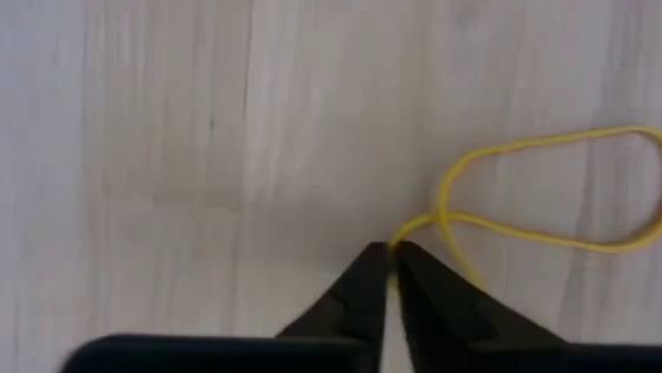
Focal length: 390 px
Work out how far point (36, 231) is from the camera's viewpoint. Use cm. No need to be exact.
It's 11 cm away.
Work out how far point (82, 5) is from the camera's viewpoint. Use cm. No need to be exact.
It's 10 cm away.
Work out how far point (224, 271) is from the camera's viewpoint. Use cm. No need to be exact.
It's 11 cm away.
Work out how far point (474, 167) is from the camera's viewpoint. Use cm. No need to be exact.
It's 10 cm away.
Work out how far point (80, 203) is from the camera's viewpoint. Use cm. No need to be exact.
It's 11 cm away.
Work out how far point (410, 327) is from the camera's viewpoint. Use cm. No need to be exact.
It's 9 cm away.
